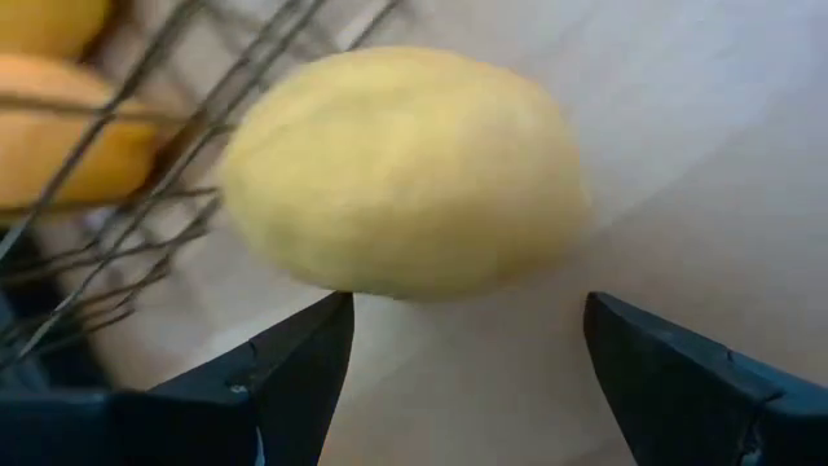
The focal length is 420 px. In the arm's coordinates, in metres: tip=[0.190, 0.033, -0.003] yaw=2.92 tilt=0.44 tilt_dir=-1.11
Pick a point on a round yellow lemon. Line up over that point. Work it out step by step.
Round yellow lemon: pixel (401, 172)
Spot straight below the gripper: (465, 302)
Offset right in the image ≈ -0.005 m
Offset up in the image ≈ 0.033 m
Image right, in the arm's axes = (cos(yaw), sin(yaw)) = (cos(2.92), sin(2.92)) = (-0.976, 0.220)
Image up, in the arm's axes = (-sin(yaw), cos(yaw)) = (-0.220, -0.976)
Move = offset right * image right + offset up * image up = -0.005 * (-0.976, 0.220) + 0.033 * (-0.220, -0.976) = (-0.002, -0.033) m
New position = tip + move = (0.190, 0.033) + (-0.002, -0.033) = (0.188, 0.000) m
Length of the move = sqrt((-0.002)^2 + (-0.033)^2) = 0.033 m
Lined up before the move (within 0.02 m)? 0.033 >= 0.02, so no
